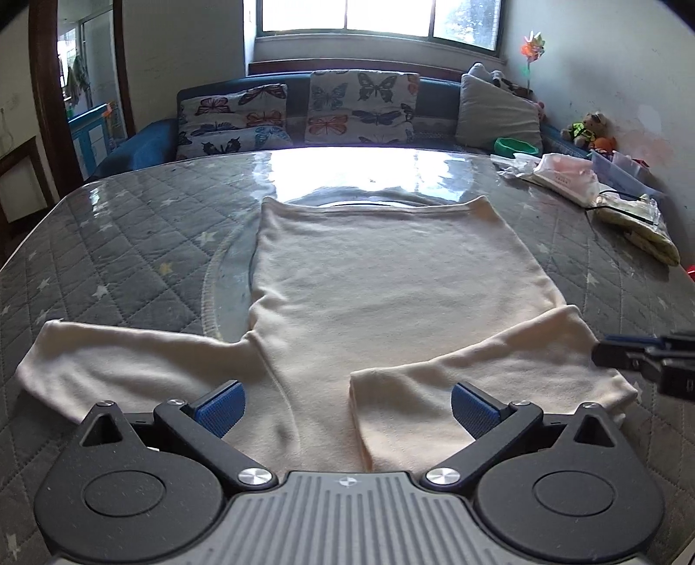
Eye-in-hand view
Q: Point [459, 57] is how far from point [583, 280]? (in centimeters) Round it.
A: 268 cm
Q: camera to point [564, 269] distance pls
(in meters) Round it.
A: 0.31 m
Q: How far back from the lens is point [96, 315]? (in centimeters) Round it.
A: 24 cm
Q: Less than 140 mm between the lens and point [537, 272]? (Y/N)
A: N
